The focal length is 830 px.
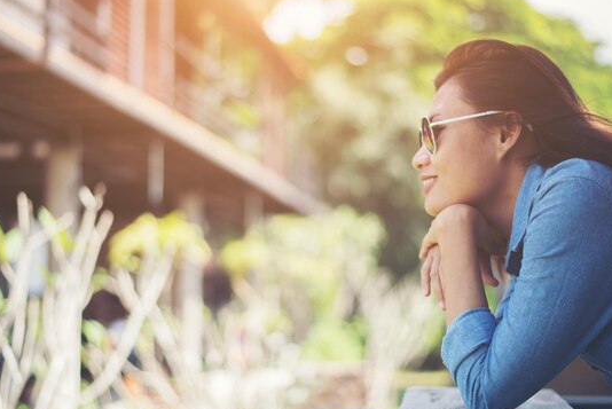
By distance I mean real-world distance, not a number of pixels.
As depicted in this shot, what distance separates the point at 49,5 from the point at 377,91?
1611cm

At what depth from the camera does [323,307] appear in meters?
14.7

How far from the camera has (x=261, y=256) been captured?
13.2 m

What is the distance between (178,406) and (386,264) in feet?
57.6

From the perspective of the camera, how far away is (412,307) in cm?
1261

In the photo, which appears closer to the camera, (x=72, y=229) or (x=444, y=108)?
(x=444, y=108)

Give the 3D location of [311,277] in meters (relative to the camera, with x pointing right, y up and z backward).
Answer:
(0.09, -1.33, -14.98)

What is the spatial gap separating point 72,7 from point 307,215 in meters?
12.4

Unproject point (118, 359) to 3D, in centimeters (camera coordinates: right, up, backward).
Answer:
(-92, -76, -404)

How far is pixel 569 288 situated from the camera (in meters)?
1.28

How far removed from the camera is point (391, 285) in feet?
68.0

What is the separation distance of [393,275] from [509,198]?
19.9 meters

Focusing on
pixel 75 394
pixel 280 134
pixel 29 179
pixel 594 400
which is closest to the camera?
pixel 594 400

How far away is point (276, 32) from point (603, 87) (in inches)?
594

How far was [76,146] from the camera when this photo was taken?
9.60 metres

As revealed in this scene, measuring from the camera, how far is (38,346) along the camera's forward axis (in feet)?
15.6

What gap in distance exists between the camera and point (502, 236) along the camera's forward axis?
5.45 feet

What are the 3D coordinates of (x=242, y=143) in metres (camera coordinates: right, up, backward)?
(-1.31, 1.25, -17.01)

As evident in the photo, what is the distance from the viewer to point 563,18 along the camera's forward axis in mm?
11764

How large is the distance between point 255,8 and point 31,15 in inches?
311

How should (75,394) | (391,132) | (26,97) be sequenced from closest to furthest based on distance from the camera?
(75,394), (26,97), (391,132)

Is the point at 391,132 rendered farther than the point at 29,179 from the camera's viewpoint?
Yes

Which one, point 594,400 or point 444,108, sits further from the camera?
point 594,400
